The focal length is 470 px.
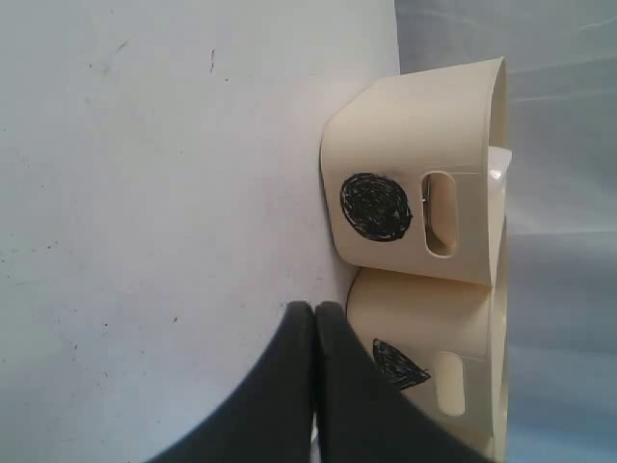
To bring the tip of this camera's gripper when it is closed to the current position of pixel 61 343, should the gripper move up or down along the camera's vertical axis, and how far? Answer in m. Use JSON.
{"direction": "down", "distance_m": 0.022}

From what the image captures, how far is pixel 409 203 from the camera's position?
1.272ft

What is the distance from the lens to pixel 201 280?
0.889ft

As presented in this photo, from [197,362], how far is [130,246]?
0.280 feet

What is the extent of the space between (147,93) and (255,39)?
4.62 inches

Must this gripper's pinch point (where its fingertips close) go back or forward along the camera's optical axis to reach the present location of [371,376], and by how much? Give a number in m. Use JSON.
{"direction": "back", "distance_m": 0.037}

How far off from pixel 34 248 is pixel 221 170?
124 millimetres

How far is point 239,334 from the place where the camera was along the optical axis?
12.18 inches

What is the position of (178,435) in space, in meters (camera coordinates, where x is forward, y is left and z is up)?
(0.257, 0.069, -0.121)

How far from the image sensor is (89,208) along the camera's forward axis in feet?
0.665

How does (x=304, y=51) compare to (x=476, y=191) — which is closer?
(x=476, y=191)

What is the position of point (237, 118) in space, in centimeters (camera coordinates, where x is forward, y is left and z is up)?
(30.3, 4.5, 5.9)

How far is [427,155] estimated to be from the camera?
36.6cm

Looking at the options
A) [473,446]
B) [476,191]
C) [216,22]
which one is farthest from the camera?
[473,446]

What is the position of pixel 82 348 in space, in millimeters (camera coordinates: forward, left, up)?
(201, 94, -58)

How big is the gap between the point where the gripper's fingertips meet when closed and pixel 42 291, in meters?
0.122

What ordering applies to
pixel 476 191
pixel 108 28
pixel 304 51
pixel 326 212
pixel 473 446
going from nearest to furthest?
pixel 108 28
pixel 476 191
pixel 304 51
pixel 326 212
pixel 473 446

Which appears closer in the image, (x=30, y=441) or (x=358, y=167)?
(x=30, y=441)

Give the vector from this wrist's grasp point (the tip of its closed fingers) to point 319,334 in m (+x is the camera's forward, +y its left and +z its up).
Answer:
(-0.023, -0.001, 0.007)

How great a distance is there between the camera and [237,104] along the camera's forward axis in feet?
0.994

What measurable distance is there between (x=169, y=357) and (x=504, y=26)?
0.643 meters

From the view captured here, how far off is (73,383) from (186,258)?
0.082 metres

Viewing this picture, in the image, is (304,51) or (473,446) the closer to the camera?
(304,51)

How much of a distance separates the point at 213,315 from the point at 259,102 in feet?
0.479

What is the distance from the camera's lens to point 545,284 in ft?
2.601

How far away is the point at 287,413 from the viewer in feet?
0.232

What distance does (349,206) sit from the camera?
1.364ft
